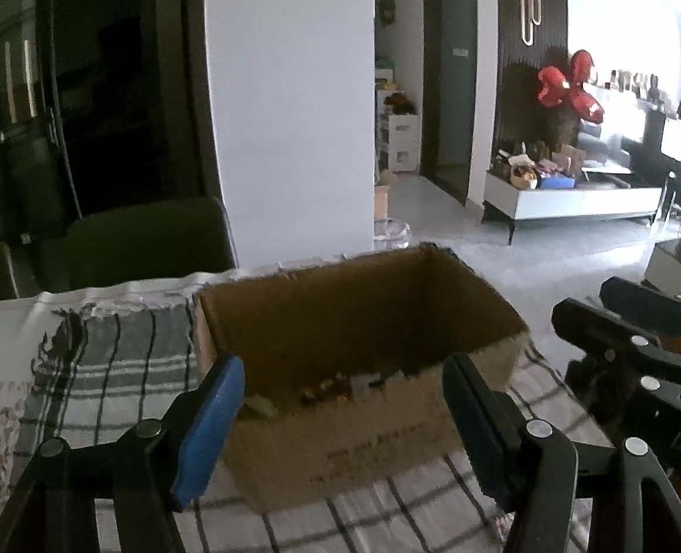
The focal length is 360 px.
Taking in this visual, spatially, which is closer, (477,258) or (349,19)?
(349,19)

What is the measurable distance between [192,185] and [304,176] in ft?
1.532

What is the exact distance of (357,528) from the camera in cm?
25.1

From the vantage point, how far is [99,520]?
22.6 centimetres

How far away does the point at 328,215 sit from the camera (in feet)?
4.664

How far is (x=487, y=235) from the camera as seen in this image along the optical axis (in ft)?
7.529

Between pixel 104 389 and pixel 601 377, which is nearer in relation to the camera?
pixel 104 389

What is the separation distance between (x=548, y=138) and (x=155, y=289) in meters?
2.636

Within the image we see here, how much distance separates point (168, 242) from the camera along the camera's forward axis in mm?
618

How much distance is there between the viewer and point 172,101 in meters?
1.176

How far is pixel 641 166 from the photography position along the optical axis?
2381 mm

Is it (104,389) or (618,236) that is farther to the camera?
(618,236)

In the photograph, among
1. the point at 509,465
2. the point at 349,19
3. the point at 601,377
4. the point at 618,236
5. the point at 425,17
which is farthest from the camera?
the point at 425,17

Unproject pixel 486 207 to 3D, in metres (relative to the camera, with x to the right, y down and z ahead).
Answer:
(1.039, -0.485, 2.388)

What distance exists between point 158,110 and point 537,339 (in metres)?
1.898

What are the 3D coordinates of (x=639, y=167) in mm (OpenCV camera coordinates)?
(2794, -990, 2398)

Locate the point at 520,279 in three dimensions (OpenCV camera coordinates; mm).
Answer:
(1002, 24, 1837)

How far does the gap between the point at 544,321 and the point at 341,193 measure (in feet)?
3.707

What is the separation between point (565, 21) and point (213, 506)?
3046mm

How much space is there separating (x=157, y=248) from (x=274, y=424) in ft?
1.784

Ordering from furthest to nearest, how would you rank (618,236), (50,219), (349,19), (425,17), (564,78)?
(425,17) → (618,236) → (564,78) → (50,219) → (349,19)

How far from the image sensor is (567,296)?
5.544ft

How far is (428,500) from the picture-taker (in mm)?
269
